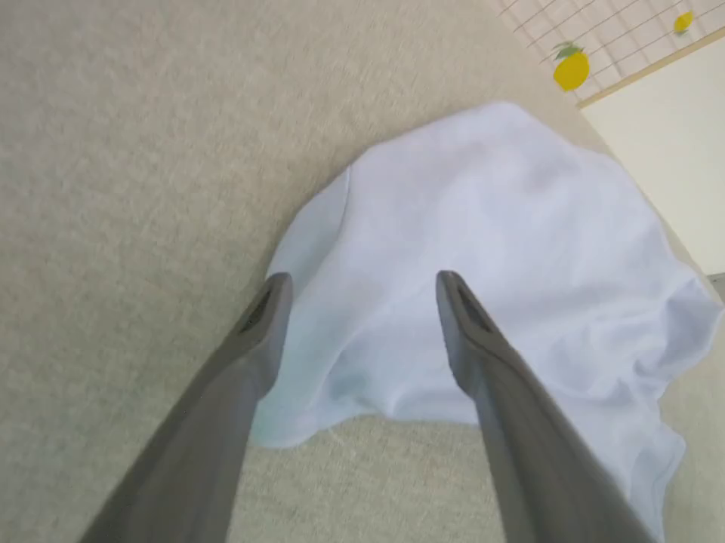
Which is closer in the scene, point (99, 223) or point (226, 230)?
point (99, 223)

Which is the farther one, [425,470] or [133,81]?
[425,470]

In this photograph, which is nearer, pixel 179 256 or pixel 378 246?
pixel 179 256

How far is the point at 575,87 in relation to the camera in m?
0.809

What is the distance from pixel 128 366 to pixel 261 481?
2.62 inches

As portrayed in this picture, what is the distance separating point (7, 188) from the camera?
11.5 centimetres

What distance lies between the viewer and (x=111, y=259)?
0.129m

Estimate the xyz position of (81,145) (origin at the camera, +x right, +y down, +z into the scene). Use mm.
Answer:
(-102, -46, 128)

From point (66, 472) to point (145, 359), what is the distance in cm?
4.2

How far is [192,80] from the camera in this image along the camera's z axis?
6.03 inches

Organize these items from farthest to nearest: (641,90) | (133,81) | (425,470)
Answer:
(641,90) > (425,470) > (133,81)

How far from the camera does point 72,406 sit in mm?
119

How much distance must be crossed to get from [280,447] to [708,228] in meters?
1.649

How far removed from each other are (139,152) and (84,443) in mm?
105

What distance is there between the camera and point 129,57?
142 mm

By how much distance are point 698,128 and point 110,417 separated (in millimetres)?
1380

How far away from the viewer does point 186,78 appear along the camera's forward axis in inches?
5.98

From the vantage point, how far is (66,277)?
0.121 metres

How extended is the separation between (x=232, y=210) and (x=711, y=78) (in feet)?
3.990

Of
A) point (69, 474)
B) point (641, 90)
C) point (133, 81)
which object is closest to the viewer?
point (69, 474)

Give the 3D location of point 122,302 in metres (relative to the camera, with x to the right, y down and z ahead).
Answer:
(-0.085, 0.011, 0.129)

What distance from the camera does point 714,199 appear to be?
3.808ft

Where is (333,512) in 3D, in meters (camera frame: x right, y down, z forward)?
(-0.012, 0.102, 0.158)
